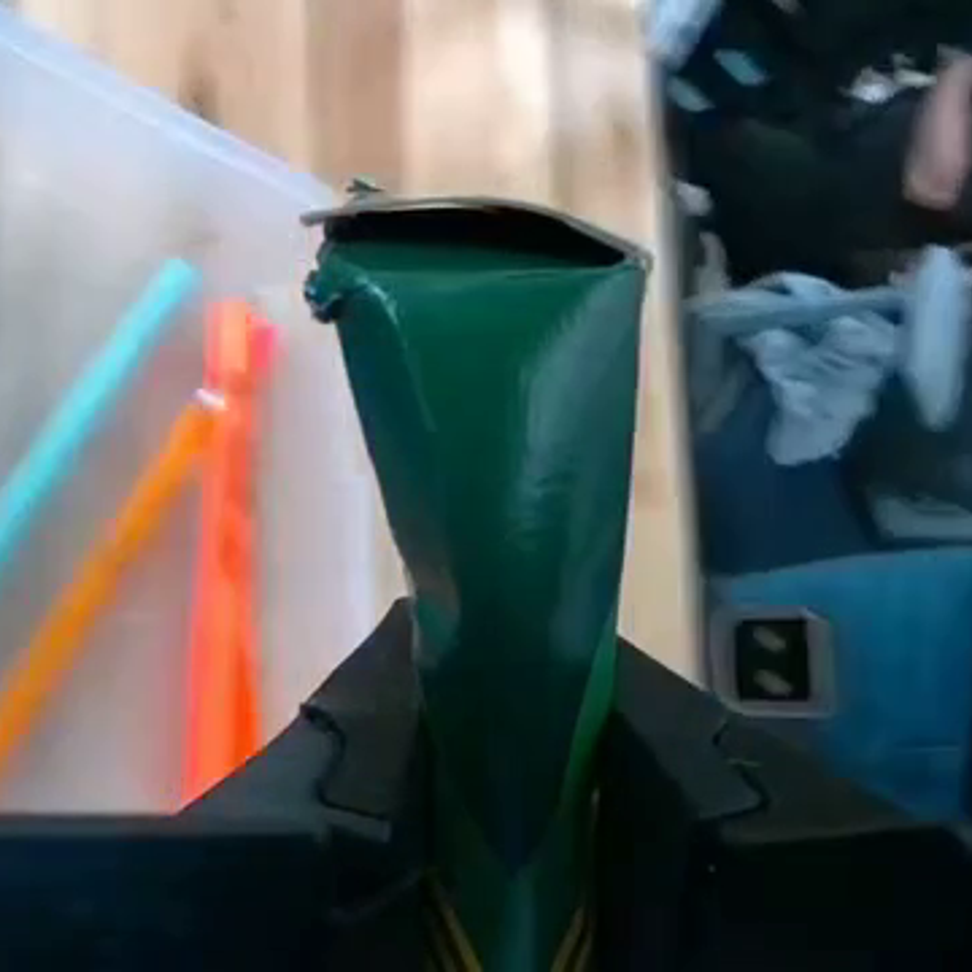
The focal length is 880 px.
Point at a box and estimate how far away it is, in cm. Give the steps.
Pixel: (506, 730)
Edge pixels: (429, 851), (482, 200)
Span in pixels = √((482 - 429)² + (851 - 200)²) = 653 px
True span ≈ 5.5 cm
Distance from the camera = focal length × true span / span in pixels = 880 × 5.5 / 653 = 7.4 cm
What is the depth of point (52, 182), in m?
0.20
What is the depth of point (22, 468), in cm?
18.7
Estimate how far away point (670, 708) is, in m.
0.07
